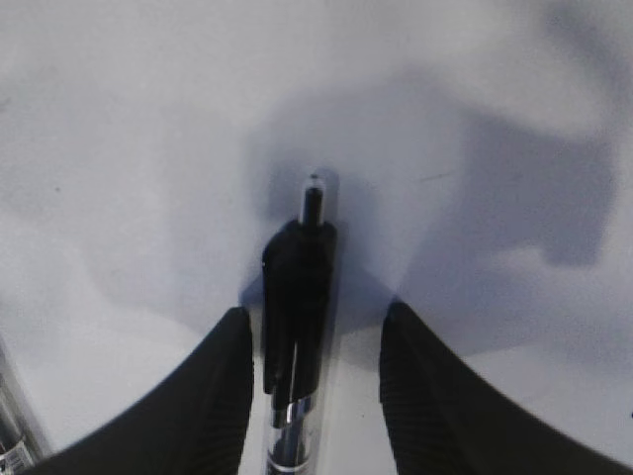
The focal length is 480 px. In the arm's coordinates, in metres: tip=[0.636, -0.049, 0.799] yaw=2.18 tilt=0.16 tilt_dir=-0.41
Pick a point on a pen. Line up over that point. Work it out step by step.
Pen: at (298, 259)
Where the gripper would land: (313, 320)
Offset right in the image ≈ -0.002 m
Offset up in the image ≈ 0.025 m
Image right, in the arm's axes = (cos(yaw), sin(yaw)) = (cos(2.18), sin(2.18)) = (-0.572, 0.820)
Image up, in the arm's axes = (-sin(yaw), cos(yaw)) = (-0.820, -0.572)
Move = offset right × image right + offset up × image up = -0.002 × (-0.572, 0.820) + 0.025 × (-0.820, -0.572) = (-0.019, -0.016) m
Goal = tip + move = (0.636, -0.049) + (-0.019, -0.016) = (0.617, -0.065) m
Length of the move = √((-0.019)² + (-0.016)²) = 0.025 m
Lined up already (within 0.02 m)? 0.025 ≥ 0.02, so no
